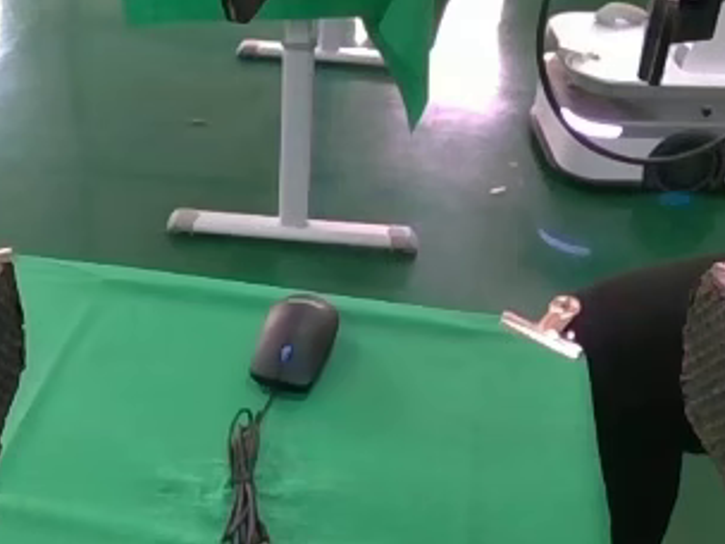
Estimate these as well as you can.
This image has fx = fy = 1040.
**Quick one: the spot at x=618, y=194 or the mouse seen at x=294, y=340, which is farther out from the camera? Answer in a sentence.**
Looking at the mouse seen at x=294, y=340 and the spot at x=618, y=194, the one further back is the spot at x=618, y=194.

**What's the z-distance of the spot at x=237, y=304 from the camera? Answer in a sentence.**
Seen from the camera, the spot at x=237, y=304 lies at a depth of 0.87 m.

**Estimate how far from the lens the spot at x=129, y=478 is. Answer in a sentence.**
The camera's distance to the spot at x=129, y=478 comes out to 0.71 m.

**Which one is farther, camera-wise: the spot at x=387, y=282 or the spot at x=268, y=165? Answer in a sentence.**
For the spot at x=387, y=282 versus the spot at x=268, y=165, the deeper object is the spot at x=268, y=165.

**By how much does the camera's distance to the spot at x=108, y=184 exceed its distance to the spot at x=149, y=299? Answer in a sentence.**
Relative to the camera, the spot at x=108, y=184 is deeper than the spot at x=149, y=299 by 1.35 m.

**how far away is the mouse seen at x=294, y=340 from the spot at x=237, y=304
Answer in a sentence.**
Measured in 3D, the distance from the spot at x=237, y=304 to the mouse seen at x=294, y=340 is 0.09 m.

